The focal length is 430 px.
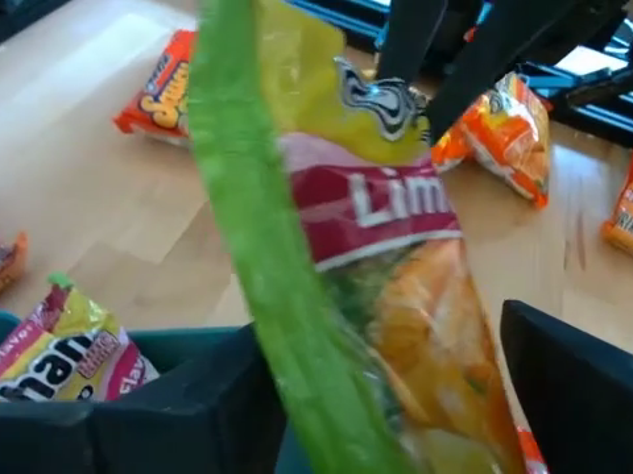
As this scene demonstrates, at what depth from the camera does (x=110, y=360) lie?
18.8cm

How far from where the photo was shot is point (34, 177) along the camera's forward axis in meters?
0.339

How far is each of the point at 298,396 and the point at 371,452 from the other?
0.014 meters

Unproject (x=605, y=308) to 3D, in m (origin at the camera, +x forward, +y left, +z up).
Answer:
(0.316, -0.231, -0.058)

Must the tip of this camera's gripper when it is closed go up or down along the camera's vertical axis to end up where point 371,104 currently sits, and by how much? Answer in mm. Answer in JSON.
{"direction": "up", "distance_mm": 47}

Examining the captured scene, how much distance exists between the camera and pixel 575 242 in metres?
0.350

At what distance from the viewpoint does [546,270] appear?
0.332 meters

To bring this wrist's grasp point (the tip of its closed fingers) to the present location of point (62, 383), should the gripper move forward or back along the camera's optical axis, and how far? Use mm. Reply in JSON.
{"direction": "forward", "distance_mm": 59}

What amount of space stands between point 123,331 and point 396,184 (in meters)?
0.162

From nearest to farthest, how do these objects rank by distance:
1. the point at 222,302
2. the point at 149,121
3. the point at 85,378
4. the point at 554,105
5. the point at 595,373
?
1. the point at 595,373
2. the point at 85,378
3. the point at 222,302
4. the point at 149,121
5. the point at 554,105

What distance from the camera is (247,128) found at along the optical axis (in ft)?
0.230

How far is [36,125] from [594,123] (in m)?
0.525

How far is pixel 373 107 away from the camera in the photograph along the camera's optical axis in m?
0.085

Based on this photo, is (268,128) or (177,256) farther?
(177,256)

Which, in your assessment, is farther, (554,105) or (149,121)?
(554,105)

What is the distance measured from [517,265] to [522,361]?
10.69 inches

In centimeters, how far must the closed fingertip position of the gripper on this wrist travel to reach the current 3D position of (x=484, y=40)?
8.8

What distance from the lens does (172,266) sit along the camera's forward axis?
30.9cm

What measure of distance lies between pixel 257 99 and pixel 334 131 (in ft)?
0.048

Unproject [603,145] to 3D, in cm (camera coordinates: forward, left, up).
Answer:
(42.8, -30.9, 9.9)

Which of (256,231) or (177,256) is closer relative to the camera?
(256,231)

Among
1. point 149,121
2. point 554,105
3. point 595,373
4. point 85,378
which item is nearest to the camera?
point 595,373

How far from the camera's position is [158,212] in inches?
13.05

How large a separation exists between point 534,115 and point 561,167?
6.9 cm

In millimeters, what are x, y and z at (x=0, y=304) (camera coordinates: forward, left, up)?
(280, 192, -42)

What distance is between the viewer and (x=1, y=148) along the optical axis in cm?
35.1

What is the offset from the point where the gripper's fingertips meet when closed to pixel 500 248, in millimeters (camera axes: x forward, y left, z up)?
(233, -131, 11)
